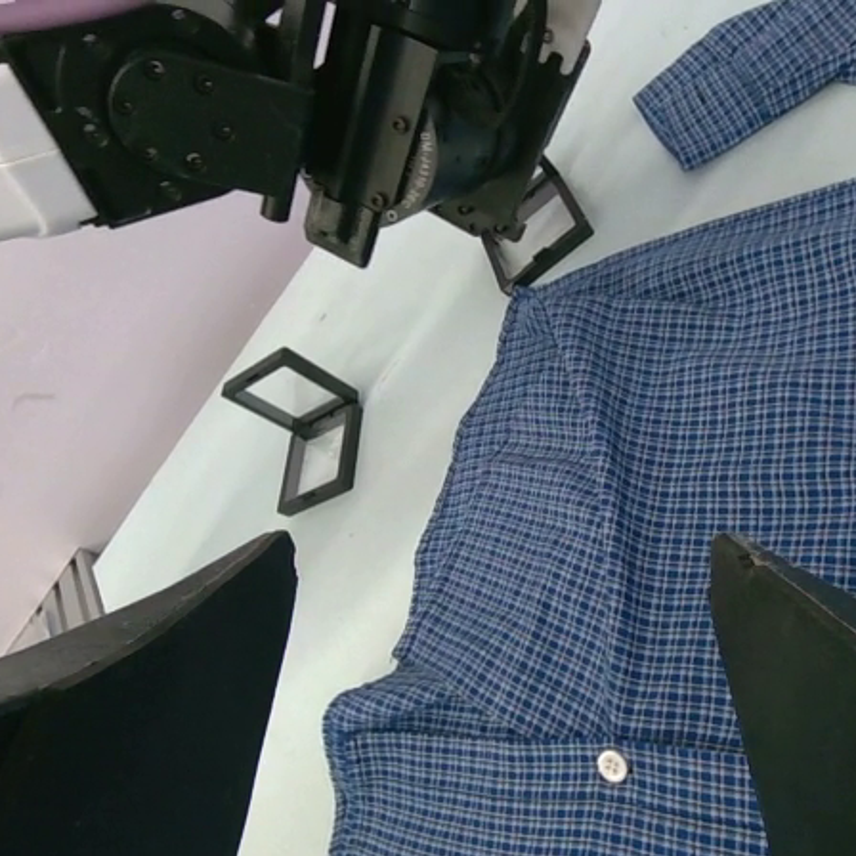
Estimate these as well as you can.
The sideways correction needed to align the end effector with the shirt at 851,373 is 14.5 centimeters right.
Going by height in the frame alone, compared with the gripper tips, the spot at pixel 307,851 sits lower.
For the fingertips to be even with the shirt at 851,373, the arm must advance 14.2 centimeters.
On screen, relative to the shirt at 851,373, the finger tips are lower.
